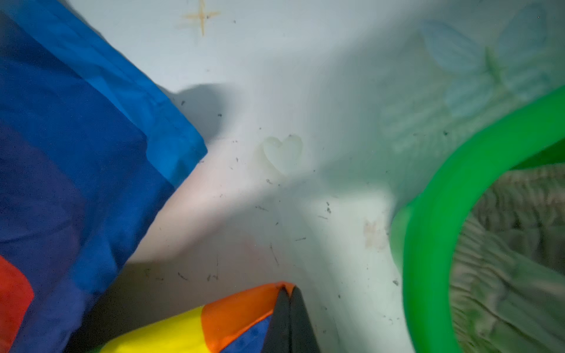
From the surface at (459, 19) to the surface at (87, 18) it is 32.6 cm.
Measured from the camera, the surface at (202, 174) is 16.9 cm away.
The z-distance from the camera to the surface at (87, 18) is 17.7 cm.
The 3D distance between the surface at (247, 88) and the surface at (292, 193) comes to 9.4 cm.
